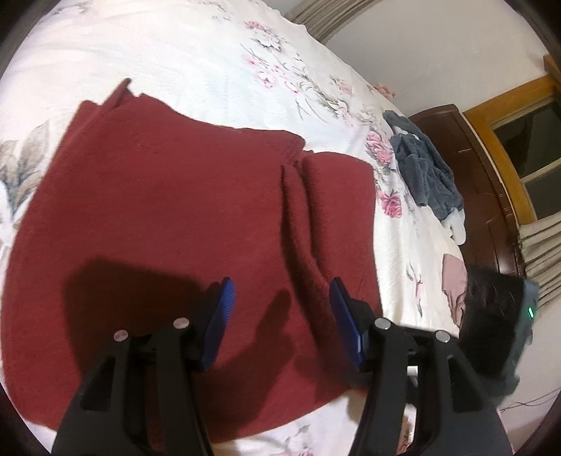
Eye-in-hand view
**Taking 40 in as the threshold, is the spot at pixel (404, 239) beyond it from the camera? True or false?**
False.

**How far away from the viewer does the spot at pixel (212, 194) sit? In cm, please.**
It's roughly 18.1 cm from the lens.

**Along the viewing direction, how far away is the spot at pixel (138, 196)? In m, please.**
The spot at pixel (138, 196) sits about 0.135 m away.

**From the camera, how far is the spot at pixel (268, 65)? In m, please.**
Maybe 0.400 m.

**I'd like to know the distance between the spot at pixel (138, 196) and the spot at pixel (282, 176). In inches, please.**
That's roughly 6.0 in.

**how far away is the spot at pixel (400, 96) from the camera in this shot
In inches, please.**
58.0 in or so.

